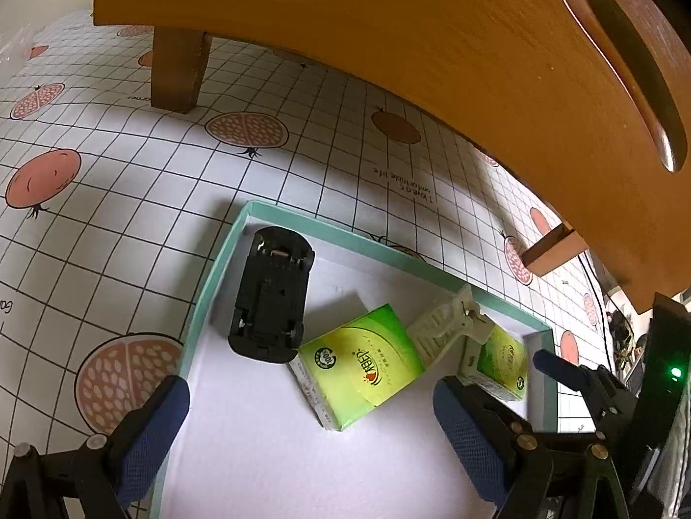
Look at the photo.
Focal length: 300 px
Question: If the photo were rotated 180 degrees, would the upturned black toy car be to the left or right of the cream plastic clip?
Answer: right

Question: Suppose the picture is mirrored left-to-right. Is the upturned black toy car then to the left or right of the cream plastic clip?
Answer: right

